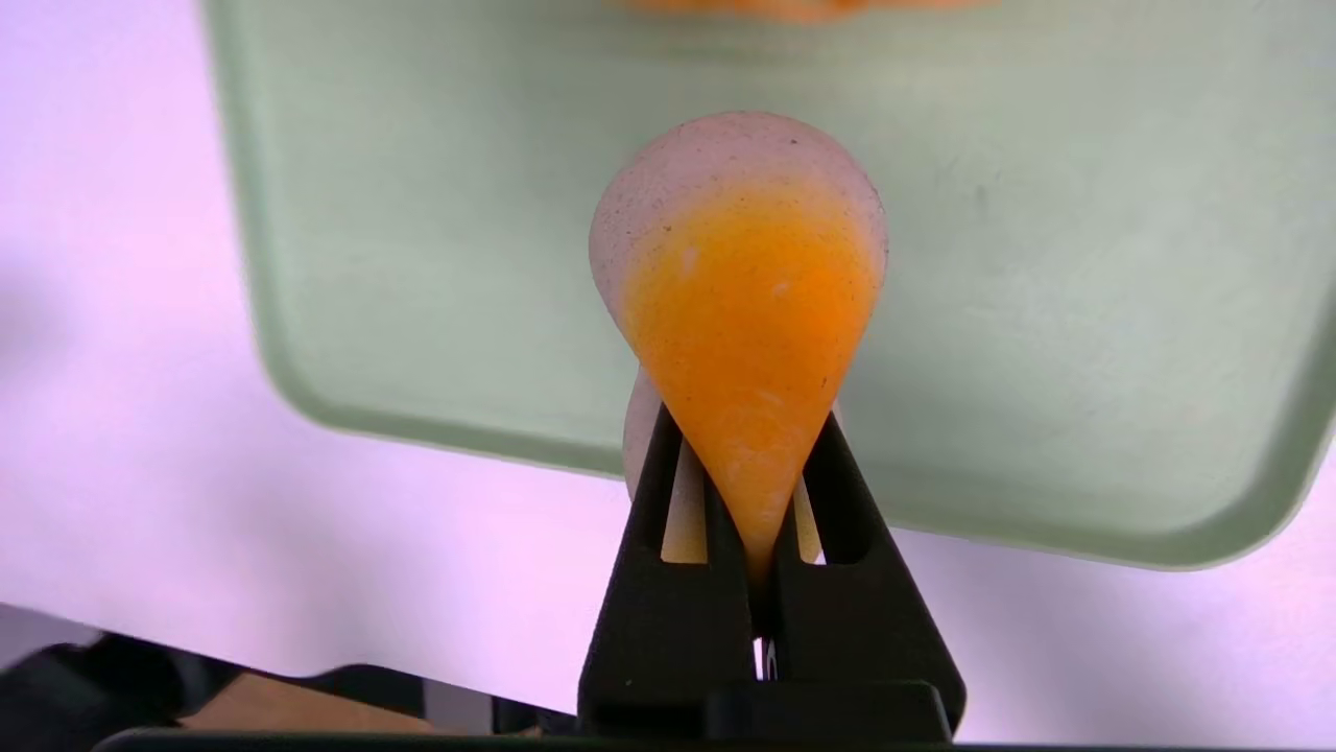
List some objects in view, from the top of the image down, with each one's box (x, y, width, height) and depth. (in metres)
- green tray: [208, 0, 1128, 568], 0.216 m
- orange object: [623, 180, 259, 400], 0.084 m

